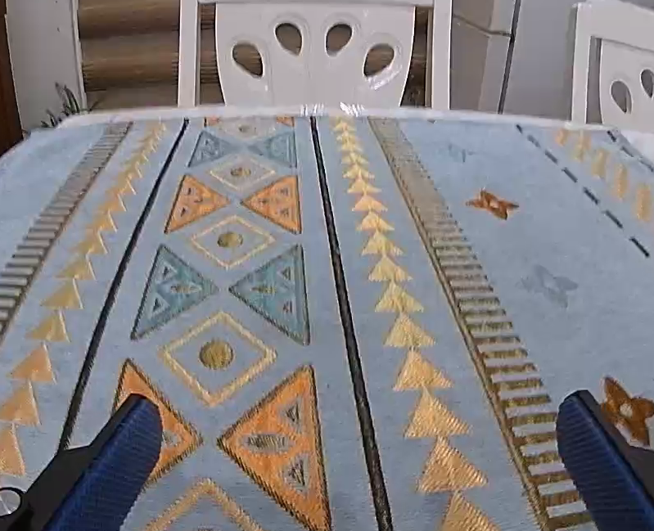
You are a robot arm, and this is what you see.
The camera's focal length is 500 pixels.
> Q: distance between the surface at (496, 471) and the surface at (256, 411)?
About 10.4 cm.
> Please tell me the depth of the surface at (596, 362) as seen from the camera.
The surface at (596, 362) sits about 23.5 cm away.
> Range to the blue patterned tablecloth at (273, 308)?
26.7 cm.
